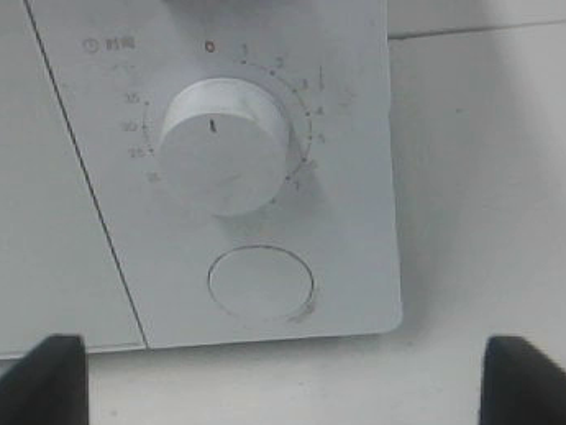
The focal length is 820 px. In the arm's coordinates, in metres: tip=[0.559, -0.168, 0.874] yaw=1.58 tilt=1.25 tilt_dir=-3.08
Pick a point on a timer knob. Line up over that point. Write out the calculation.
Timer knob: pixel (223, 141)
Going straight down, the gripper lands: below the picture
Gap right in the picture ≈ -0.019 m
Gap up in the picture ≈ 0.103 m
Picture right, in the arm's axes = (cos(yaw), sin(yaw)) = (cos(1.58), sin(1.58)) = (-0.009, 1.000)
Picture up, in the arm's axes = (-sin(yaw), cos(yaw)) = (-1.000, -0.009)
Move = gap right · picture right + gap up · picture up = -0.019 · (-0.009, 1.000) + 0.103 · (-1.000, -0.009) = (-0.103, -0.020) m
Goal = tip + move = (0.559, -0.168) + (-0.103, -0.020) = (0.456, -0.188) m
Distance to move = √((-0.103)² + (-0.020)²) = 0.105 m
Lined up before moving (within 0.02 m)? 0.105 ≥ 0.02, so no
